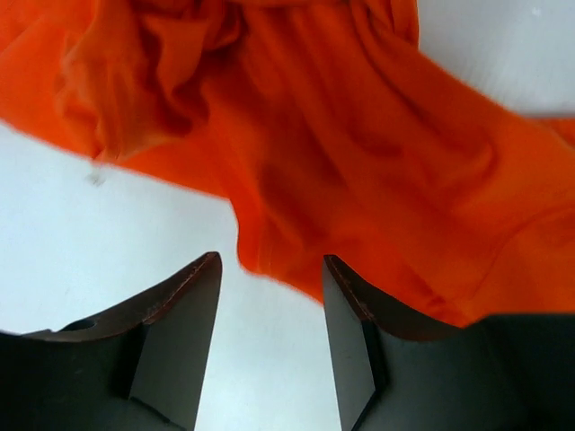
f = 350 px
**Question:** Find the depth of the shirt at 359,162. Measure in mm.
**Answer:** 186 mm.

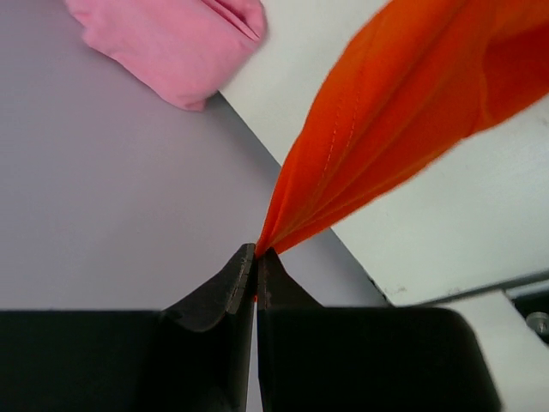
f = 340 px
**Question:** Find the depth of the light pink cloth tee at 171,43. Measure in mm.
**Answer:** 417 mm.

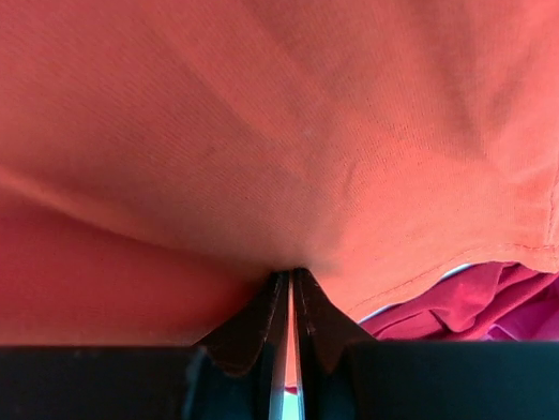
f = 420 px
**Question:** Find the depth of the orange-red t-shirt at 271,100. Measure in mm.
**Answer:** 89 mm.

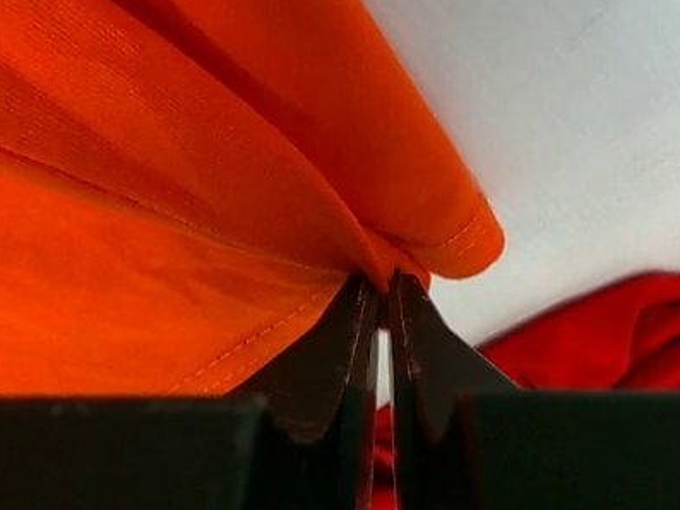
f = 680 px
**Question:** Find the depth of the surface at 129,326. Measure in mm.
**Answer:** 162 mm.

